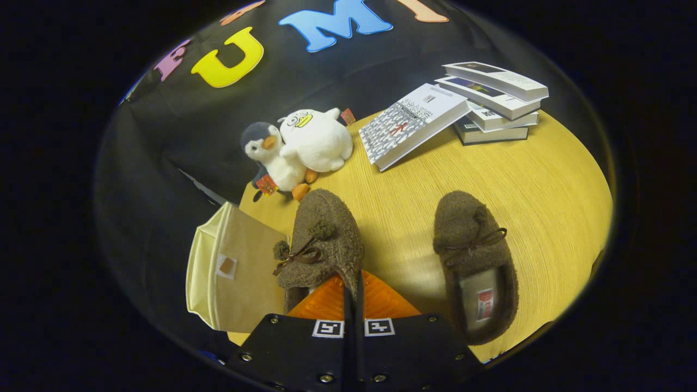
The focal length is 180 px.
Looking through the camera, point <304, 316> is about 7.8 cm away.
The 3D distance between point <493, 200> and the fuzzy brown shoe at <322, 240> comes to 24.9 cm.
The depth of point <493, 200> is 21.0 cm.
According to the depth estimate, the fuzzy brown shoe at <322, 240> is 14.4 cm from the camera.
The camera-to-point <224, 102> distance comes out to 45.0 cm.
